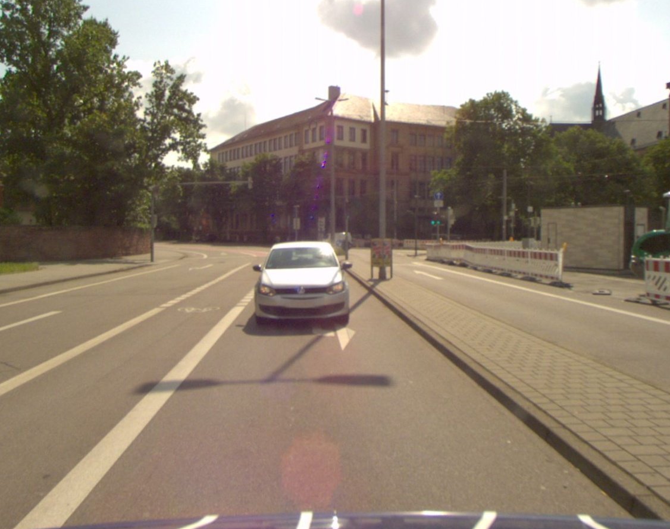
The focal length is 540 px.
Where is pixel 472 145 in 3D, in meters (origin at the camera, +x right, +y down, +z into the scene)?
(17.81, -15.70, 71.40)

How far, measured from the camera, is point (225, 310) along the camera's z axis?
12.5m

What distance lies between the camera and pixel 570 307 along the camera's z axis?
13041mm

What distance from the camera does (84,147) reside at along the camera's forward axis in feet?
121

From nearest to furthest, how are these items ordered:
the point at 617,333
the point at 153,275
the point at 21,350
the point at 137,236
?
1. the point at 21,350
2. the point at 617,333
3. the point at 153,275
4. the point at 137,236

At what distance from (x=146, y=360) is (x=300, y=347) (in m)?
2.20

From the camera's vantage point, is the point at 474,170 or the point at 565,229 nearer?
the point at 565,229

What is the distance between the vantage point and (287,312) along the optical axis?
8.95m

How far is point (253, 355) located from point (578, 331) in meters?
5.65

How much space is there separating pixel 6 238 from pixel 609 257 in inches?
1247

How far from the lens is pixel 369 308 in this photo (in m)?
12.3

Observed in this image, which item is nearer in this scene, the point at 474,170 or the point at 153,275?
the point at 153,275

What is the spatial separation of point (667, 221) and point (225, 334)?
39.5ft

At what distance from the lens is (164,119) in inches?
1680

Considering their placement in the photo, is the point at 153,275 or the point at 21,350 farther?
the point at 153,275

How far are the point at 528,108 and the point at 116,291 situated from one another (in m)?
66.5

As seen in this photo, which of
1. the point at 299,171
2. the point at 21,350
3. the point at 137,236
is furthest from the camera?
the point at 299,171

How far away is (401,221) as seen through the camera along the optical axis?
2894 inches

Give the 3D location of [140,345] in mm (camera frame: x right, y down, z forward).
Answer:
(-3105, 1275, 8518)

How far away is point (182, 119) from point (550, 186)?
47.5m

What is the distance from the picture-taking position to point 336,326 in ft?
32.6

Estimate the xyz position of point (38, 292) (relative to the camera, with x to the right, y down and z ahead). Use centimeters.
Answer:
(-965, 89, 1718)

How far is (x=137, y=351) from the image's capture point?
8.11 m
